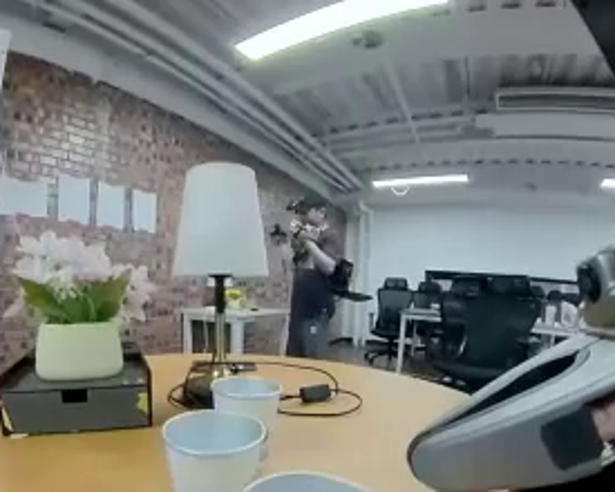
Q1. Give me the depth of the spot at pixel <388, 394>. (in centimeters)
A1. About 61.1 centimeters

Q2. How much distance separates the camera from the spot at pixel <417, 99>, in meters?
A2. About 3.624 meters

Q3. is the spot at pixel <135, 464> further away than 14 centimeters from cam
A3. Yes

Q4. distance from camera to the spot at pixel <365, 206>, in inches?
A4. About 219.1 inches

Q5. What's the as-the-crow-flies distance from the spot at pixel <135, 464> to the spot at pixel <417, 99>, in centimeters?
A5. About 400.8 centimeters

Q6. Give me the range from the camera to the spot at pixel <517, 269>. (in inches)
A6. About 189.4 inches

